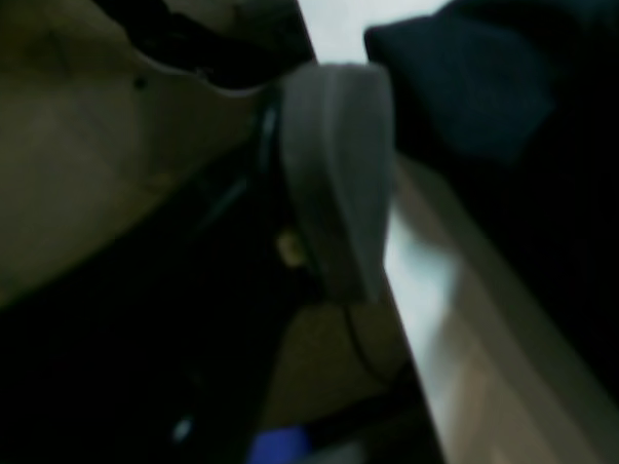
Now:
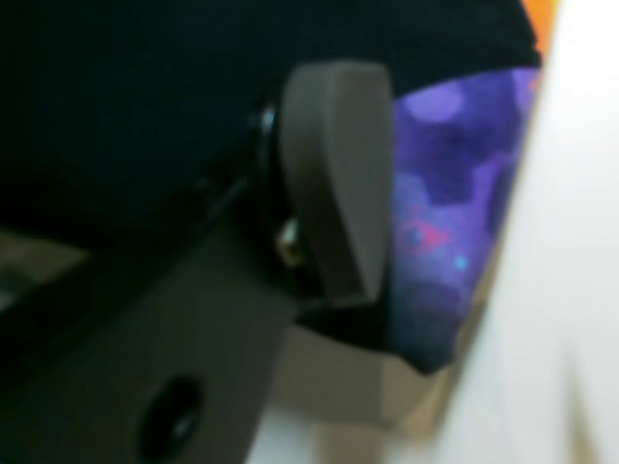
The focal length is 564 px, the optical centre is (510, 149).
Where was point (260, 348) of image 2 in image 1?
on the gripper
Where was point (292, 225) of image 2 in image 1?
moved
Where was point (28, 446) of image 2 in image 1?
on the gripper
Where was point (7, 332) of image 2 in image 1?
on the gripper
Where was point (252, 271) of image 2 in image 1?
on the gripper
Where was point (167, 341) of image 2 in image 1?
on the gripper
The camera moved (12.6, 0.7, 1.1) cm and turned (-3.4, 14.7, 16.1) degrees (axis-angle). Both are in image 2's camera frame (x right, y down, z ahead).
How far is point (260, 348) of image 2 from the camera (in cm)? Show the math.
In image 1: it moves with the camera, so can't triangulate
Depth by eye ≈ 8.2 cm
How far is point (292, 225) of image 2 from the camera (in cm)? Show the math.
In image 1: it moved, so can't triangulate
Depth by eye ≈ 8.6 cm
